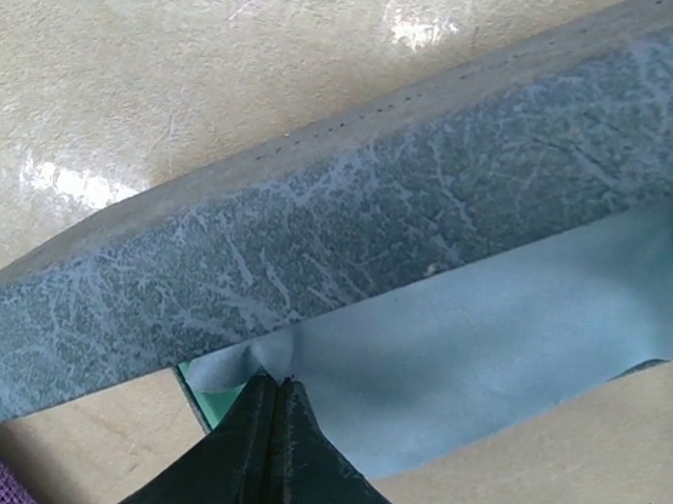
What is the distance between the camera and the surface at (100, 54) in millimeters? 143 mm
Which is farther from the spot the photo was taken from, the surface at (630, 503) or the surface at (232, 114)? the surface at (630, 503)
Could you check which is nearer to the camera, the surface at (540, 294) or the surface at (66, 294)? the surface at (66, 294)
Need to know the nearer one: the surface at (595, 162) or the surface at (419, 289). the surface at (595, 162)
